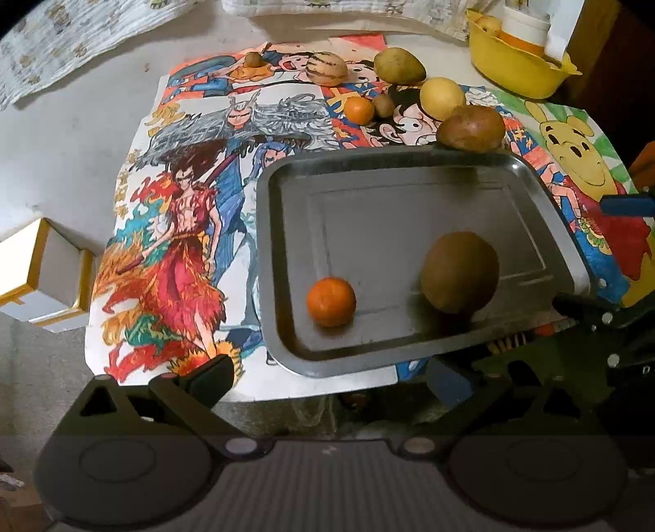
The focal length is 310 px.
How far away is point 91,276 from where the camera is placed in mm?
791

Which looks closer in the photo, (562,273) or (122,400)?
(122,400)

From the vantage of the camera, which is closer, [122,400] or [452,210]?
[122,400]

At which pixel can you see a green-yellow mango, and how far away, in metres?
[399, 66], 0.315 metres

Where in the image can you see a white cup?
[525,24]

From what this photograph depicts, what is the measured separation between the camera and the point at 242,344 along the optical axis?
0.214 m

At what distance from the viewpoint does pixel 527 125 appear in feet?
1.091

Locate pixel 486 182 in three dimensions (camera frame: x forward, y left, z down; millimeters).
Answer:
(280, -166, -108)

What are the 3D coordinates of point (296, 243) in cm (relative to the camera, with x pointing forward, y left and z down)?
(24.9, 2.8, -3.4)

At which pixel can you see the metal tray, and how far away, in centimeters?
(368, 192), 27.1 centimeters

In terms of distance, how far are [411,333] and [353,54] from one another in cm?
45.0

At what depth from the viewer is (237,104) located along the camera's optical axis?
13.01 inches

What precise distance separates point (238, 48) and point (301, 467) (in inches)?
22.50

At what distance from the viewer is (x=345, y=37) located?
0.396 m

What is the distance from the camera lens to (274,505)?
0.042 metres

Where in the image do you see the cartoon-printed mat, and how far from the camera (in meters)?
(184, 228), 0.259 meters

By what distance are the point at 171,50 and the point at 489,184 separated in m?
0.535

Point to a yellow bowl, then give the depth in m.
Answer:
(511, 69), 0.312 m

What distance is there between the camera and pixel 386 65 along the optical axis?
0.320m

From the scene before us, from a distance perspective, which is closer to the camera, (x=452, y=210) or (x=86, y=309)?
(x=452, y=210)

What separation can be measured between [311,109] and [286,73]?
0.387ft

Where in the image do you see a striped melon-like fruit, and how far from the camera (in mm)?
(326, 69), 310 mm

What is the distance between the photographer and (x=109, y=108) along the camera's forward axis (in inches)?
15.80
